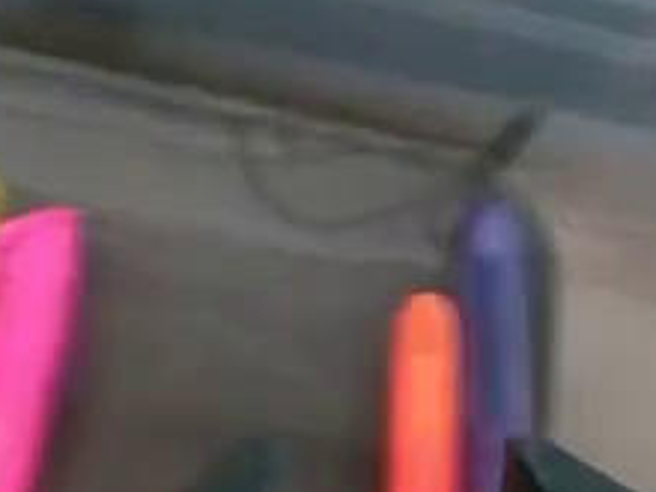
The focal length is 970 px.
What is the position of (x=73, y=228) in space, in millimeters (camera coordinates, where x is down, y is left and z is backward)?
(-3, 45, -170)

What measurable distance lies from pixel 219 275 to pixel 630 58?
0.316 feet

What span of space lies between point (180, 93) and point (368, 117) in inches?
1.46

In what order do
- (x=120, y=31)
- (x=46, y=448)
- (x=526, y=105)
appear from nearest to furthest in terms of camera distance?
(x=46, y=448) → (x=120, y=31) → (x=526, y=105)

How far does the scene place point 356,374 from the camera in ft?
0.572

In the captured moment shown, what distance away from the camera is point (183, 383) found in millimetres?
168

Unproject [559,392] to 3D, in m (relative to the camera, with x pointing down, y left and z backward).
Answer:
(0.028, -0.044, -0.182)

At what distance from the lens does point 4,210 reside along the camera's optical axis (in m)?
0.172

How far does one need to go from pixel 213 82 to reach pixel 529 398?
8.4cm

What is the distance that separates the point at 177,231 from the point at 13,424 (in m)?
0.048

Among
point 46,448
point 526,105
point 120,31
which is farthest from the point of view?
point 526,105

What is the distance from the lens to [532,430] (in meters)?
0.178

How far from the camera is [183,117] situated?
185 mm

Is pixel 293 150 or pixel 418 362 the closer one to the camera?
pixel 418 362

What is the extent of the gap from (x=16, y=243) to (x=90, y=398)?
0.096ft

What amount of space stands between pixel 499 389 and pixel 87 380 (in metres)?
0.072

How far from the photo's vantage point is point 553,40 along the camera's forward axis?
19.7cm

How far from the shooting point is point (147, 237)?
0.577ft

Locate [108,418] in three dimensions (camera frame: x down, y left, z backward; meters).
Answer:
(0.030, 0.037, -0.163)

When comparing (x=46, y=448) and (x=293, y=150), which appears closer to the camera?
(x=46, y=448)

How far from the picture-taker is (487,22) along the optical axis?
19.2 centimetres

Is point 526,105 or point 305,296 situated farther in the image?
point 526,105

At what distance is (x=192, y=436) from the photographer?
16.5 cm
